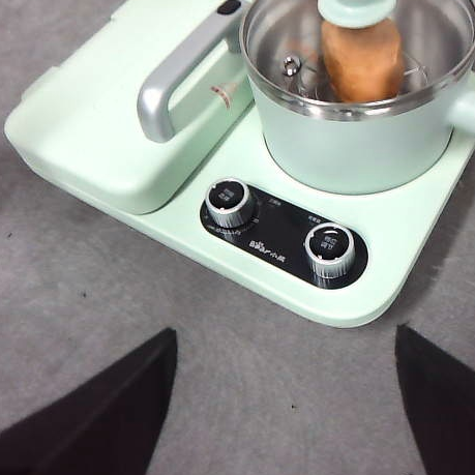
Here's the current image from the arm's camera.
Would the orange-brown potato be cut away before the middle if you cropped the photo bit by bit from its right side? yes
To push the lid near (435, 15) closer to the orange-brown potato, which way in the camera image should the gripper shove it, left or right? left
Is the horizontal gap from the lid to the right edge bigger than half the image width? no
